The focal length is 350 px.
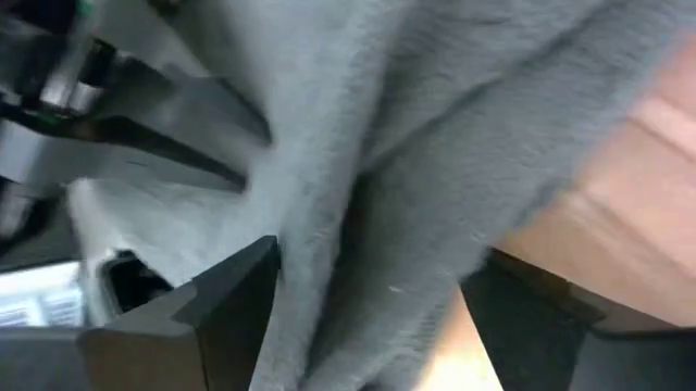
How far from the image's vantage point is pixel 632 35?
3.11 inches

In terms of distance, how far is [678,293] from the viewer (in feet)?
0.25

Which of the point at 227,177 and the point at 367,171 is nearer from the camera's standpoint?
the point at 367,171

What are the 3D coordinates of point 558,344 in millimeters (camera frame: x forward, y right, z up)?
(65, 39, -27)

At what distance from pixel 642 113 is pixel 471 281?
57 mm

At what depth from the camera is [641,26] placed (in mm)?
78

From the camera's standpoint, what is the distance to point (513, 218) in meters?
0.10

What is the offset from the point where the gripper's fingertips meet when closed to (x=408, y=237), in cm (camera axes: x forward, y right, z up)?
(0.4, 0.9, 0.5)

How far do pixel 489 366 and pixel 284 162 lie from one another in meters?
0.11

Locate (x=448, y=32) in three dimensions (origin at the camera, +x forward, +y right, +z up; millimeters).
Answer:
(102, 30, 48)

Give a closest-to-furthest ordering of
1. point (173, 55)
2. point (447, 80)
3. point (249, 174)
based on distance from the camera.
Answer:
point (447, 80)
point (173, 55)
point (249, 174)

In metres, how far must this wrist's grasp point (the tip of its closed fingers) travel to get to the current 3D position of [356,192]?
0.03

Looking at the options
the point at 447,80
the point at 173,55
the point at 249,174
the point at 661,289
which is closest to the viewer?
the point at 661,289

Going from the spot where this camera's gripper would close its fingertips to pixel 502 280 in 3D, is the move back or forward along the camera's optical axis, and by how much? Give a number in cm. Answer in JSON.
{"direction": "back", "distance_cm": 2.8}

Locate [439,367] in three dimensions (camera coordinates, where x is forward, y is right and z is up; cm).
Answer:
(11.9, 3.2, -5.8)

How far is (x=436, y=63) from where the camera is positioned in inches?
4.14

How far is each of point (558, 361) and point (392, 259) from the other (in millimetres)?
58

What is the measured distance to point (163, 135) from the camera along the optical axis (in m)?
0.17

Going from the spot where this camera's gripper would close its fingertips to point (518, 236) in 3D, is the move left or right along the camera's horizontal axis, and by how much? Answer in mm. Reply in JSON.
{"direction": "right", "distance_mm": 38}

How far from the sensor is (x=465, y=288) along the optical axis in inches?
3.97

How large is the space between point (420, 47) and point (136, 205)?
0.17 m

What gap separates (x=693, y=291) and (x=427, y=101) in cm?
7.8

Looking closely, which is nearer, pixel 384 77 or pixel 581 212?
pixel 581 212

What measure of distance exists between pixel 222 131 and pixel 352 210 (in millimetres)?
87

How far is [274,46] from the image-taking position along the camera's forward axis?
0.15 meters

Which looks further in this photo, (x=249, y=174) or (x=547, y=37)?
(x=249, y=174)

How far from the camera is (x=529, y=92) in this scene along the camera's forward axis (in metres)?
0.09
